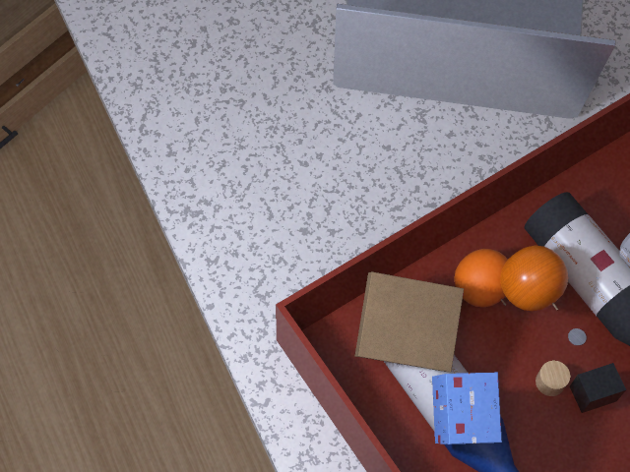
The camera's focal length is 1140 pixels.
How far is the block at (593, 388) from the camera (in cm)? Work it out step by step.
Physical size ~ 6.3 cm
Endpoints: (574, 395), (621, 379)
Size in pixels = sqrt((621 - 574)**2 + (395 - 379)**2) = 50 px
Depth = focal length * physical size / size in pixels = 1140 * 6.3 / 50 = 143.6 cm
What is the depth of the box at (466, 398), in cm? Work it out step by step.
Physical size ~ 7.6 cm
Endpoints: (465, 374), (468, 442)
Size in pixels = sqrt((468 - 465)**2 + (442 - 374)**2) = 68 px
Depth = focal length * physical size / size in pixels = 1140 * 7.6 / 68 = 127.4 cm
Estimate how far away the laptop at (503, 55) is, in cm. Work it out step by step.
Physical size ~ 35.5 cm
Endpoints: (335, 49), (606, 60)
Size in pixels = sqrt((606 - 335)**2 + (60 - 49)**2) = 271 px
Depth = focal length * physical size / size in pixels = 1140 * 35.5 / 271 = 149.3 cm
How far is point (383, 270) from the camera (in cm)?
147.1
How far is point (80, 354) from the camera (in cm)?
224.3
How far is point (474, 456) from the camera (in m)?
1.34
